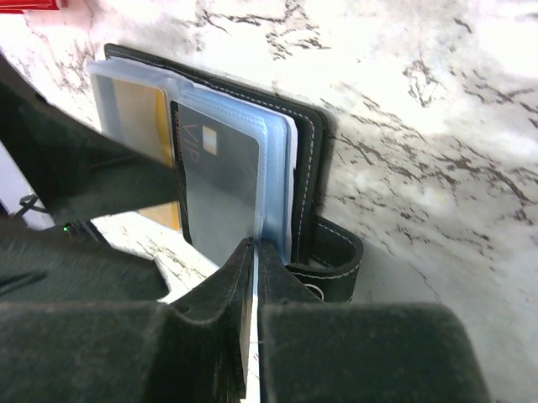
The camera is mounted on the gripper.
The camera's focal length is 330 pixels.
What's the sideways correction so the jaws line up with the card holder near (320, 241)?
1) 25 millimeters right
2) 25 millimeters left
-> 1)
